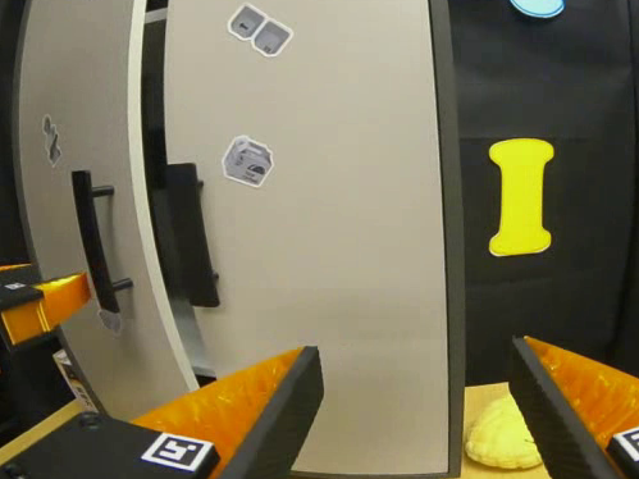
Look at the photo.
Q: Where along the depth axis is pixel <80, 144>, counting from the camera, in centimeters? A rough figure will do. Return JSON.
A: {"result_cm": 31}
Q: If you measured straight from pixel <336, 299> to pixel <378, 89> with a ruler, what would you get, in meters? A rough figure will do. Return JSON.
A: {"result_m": 0.21}
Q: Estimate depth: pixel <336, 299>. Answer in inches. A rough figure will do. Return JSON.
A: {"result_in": 15}
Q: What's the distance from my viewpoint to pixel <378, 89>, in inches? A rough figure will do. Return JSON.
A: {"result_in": 12}
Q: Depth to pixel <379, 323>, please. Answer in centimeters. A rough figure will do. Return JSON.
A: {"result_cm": 38}
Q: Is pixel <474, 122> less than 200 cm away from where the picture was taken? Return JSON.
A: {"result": true}
